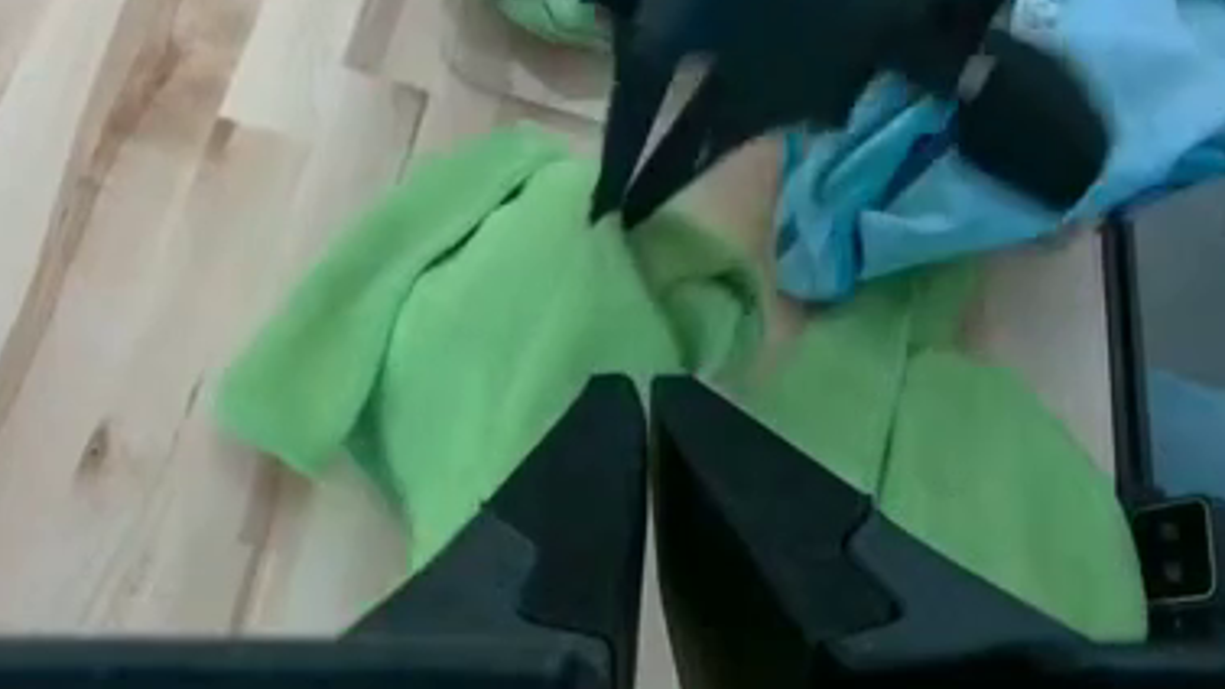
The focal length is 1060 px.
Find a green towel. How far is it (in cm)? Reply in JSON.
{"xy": [482, 300], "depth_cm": 41.6}
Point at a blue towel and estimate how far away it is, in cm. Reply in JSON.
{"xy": [885, 209], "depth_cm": 45.5}
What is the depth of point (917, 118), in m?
0.43
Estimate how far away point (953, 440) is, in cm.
45.3
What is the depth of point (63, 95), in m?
0.46
